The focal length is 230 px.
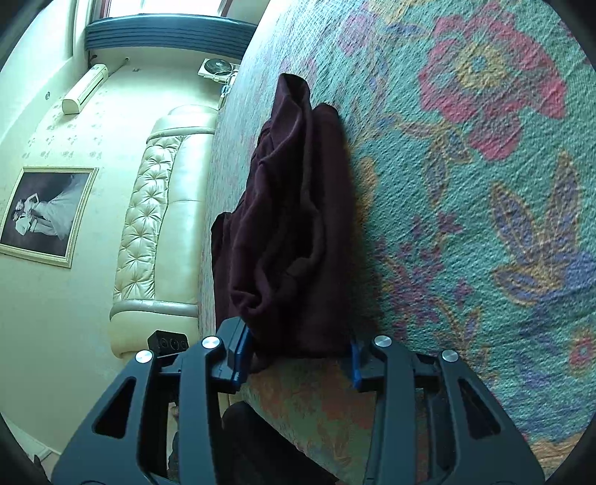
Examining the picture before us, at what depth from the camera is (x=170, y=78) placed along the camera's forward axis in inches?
75.77

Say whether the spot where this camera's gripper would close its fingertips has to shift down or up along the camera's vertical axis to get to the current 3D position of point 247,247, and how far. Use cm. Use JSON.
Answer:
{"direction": "up", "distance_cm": 3.3}

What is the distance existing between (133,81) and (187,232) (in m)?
2.42

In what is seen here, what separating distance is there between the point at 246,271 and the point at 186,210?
4.413 feet

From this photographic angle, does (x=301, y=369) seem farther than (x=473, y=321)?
Yes

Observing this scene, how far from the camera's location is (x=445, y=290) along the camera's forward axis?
7.7 centimetres

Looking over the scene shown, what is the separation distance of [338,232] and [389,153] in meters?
0.05

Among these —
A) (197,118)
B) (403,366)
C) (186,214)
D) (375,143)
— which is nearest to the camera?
(403,366)

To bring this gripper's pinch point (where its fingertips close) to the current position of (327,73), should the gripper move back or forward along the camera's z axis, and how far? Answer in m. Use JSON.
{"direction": "forward", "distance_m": 0.038}

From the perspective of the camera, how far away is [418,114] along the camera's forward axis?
0.285ft

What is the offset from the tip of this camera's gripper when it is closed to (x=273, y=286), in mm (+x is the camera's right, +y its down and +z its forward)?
(-11, -17, -30)

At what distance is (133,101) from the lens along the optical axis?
1685 mm

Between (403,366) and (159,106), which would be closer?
(403,366)

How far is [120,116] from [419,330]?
2.73 meters

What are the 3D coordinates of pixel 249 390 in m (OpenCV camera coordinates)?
(-0.076, 0.239, 0.306)

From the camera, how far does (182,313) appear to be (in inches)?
41.93

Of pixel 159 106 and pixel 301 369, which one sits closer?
pixel 301 369

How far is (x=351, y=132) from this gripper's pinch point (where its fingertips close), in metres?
0.11

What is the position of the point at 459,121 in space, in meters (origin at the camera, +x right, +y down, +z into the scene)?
(0.066, -0.049, 0.067)

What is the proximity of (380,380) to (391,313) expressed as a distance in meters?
0.04

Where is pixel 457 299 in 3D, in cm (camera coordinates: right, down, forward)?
(6.2, 2.3, 7.1)

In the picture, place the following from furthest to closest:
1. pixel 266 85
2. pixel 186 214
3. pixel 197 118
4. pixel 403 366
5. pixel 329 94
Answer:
pixel 197 118 → pixel 186 214 → pixel 266 85 → pixel 329 94 → pixel 403 366

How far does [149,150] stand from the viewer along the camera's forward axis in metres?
1.39

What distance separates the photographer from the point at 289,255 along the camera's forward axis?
0.356 feet

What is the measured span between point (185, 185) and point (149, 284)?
25.62 inches

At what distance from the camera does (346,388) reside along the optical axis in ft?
0.41

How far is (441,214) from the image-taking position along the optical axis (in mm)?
80
